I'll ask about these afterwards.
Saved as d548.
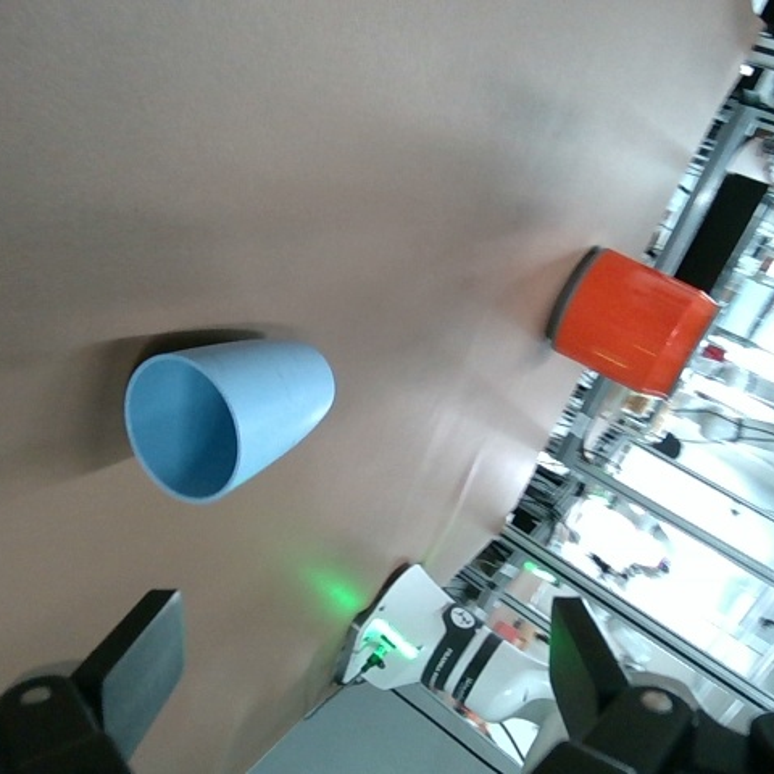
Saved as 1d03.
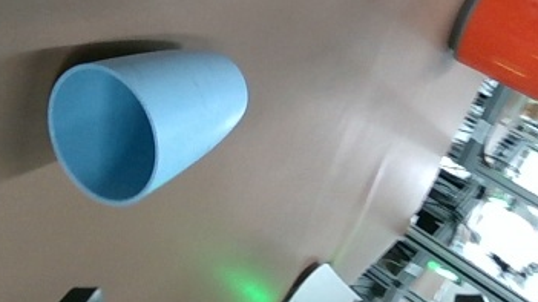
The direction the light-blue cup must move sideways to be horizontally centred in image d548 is right.
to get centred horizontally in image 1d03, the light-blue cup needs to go right.
